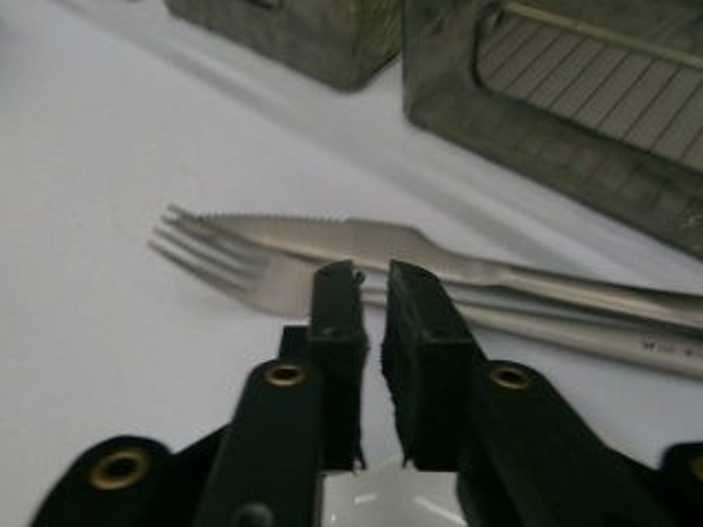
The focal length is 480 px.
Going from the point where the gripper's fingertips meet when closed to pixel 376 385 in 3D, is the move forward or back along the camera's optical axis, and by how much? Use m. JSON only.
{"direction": "forward", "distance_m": 0.022}

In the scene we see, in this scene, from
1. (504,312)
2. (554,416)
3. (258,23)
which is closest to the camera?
(554,416)

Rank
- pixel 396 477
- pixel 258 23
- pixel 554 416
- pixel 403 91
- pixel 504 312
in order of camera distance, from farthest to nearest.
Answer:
1. pixel 258 23
2. pixel 403 91
3. pixel 504 312
4. pixel 396 477
5. pixel 554 416

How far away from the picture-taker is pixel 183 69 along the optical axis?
24.5 centimetres

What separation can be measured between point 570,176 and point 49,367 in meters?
0.191

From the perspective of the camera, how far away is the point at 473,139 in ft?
0.609

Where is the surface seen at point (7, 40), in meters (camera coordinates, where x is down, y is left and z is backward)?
(-0.140, 0.216, -0.285)

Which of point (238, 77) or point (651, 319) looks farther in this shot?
point (238, 77)

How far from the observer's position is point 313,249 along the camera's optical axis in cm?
17.3

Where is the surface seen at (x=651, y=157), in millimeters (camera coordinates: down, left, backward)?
(-31, -86, -142)

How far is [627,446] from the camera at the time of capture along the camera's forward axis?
0.128 meters

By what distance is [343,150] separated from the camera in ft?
0.655

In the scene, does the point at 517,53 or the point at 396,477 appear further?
the point at 517,53

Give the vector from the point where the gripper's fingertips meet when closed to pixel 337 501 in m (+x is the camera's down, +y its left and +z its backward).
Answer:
(0.057, 0.006, -0.014)

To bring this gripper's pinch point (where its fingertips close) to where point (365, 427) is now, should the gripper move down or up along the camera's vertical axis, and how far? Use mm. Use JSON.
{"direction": "down", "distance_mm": 40}

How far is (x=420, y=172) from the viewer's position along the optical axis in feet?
0.619

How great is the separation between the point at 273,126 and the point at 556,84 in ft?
0.399

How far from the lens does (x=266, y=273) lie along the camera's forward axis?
0.169 metres

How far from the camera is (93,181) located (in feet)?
0.679

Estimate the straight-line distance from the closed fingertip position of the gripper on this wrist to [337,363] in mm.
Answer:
41

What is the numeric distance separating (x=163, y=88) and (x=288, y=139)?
0.083m

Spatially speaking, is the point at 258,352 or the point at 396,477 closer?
the point at 396,477

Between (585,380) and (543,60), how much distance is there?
0.463 feet

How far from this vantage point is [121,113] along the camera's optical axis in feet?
0.759

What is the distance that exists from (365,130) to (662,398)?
0.462 feet

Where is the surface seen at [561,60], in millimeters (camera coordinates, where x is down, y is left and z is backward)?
(-88, -90, -211)

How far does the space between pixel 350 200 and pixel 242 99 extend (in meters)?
0.085
